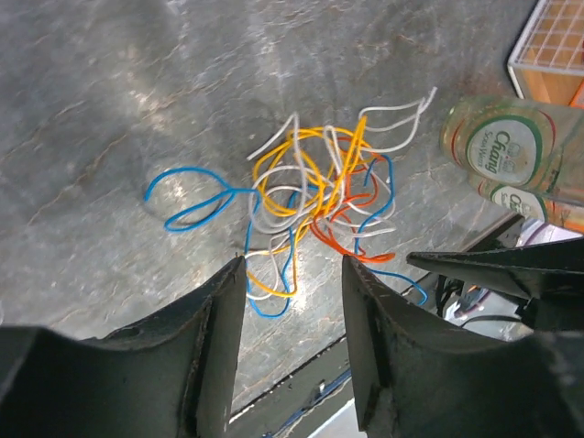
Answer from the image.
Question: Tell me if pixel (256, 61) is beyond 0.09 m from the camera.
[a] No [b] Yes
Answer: [b] Yes

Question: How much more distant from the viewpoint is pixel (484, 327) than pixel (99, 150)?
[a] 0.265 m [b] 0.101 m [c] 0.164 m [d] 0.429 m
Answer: [d] 0.429 m

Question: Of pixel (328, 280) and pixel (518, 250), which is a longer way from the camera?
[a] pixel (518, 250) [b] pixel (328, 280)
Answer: [b] pixel (328, 280)

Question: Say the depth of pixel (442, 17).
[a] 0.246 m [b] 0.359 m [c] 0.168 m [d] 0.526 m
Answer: [a] 0.246 m

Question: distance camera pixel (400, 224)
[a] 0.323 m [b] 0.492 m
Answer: [a] 0.323 m

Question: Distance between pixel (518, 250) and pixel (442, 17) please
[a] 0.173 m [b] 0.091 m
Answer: [a] 0.173 m

